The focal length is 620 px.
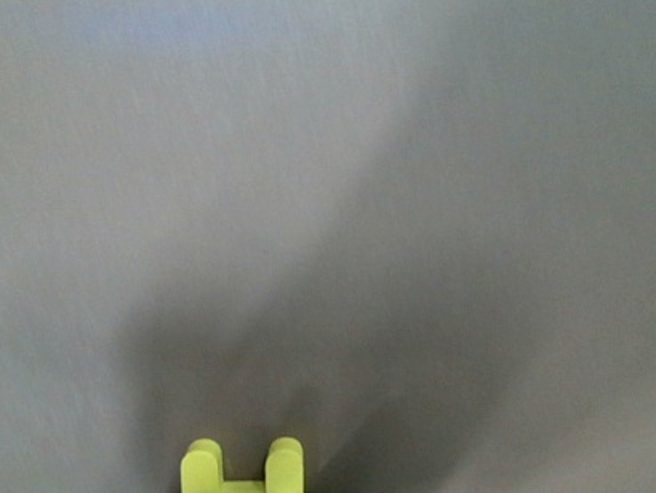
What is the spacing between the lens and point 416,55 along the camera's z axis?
141mm

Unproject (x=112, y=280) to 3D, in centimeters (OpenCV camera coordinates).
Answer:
(-5.1, 0.8, 14.4)

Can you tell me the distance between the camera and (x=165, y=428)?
0.150 metres

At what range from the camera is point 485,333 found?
151 mm

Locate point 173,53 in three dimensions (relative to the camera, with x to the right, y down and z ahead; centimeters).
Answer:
(-3.4, -4.2, 13.8)

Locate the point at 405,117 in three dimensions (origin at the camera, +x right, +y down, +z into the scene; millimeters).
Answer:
(17, -28, 143)

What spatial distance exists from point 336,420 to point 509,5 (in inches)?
4.04

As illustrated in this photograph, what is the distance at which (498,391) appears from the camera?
0.154 meters

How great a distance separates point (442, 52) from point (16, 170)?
10.0 cm

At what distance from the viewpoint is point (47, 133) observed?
139mm

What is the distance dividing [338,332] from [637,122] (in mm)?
82

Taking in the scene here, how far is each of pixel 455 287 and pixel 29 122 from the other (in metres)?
0.105

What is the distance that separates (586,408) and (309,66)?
0.107 metres

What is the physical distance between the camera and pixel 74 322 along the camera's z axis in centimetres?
14.5

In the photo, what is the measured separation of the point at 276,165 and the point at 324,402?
5.9 centimetres

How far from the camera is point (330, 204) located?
145mm

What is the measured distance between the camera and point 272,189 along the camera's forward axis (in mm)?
143

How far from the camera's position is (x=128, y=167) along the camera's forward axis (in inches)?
5.55
